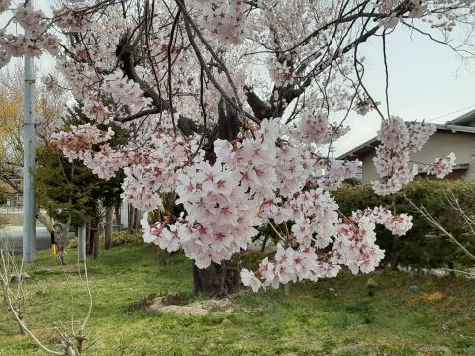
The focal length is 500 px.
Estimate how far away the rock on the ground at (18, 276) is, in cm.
812.5
